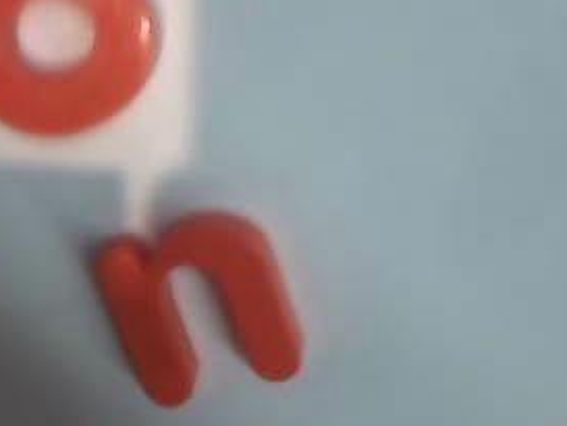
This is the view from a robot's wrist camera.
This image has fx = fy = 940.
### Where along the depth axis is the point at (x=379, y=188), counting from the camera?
Around 12 centimeters

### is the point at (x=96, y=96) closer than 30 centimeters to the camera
Yes

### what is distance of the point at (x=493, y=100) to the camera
Around 12 centimeters

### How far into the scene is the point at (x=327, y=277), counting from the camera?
Around 12 centimeters

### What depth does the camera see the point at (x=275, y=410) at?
Around 13 centimeters

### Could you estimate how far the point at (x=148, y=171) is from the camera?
Around 12 centimeters

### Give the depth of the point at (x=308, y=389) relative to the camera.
Around 13 centimeters

